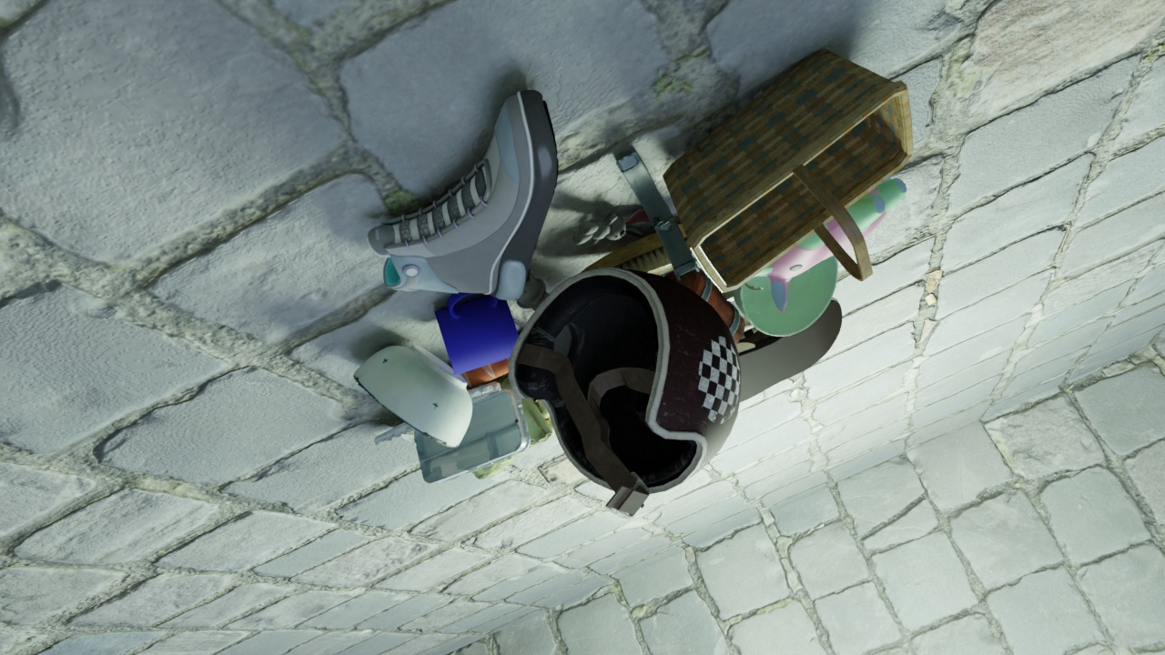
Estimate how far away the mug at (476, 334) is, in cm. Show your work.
Edges: (461, 293), (484, 366)
Real size ≈ 9.0 cm
Apparent size = √((484 − 461)² + (366 − 293)²) = 77 px
Focal length ≈ 840 px
Depth = focal length × real size / apparent size = 840 × 9.0 / 77 = 98.2 cm
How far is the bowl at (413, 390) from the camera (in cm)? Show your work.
Edges: (362, 363), (464, 437)
Real size ≈ 15.3 cm
Apparent size = √((464 − 362)² + (437 − 363)²) = 126 px
Depth = focal length × real size / apparent size = 840 × 15.3 / 126 = 102.0 cm
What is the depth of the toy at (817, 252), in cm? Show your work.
Edges: (770, 294), (901, 179)
Real size ≈ 21.1 cm
Apparent size = √((901 − 770)² + (294 − 179)²) = 174 px
Depth = focal length × real size / apparent size = 840 × 21.1 / 174 = 101.9 cm
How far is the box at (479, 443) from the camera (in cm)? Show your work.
Edges: (416, 451), (522, 410)
Real size ≈ 16.0 cm
Apparent size = √((522 − 416)² + (451 − 410)²) = 114 px
Depth = focal length × real size / apparent size = 840 × 16.0 / 114 = 117.9 cm
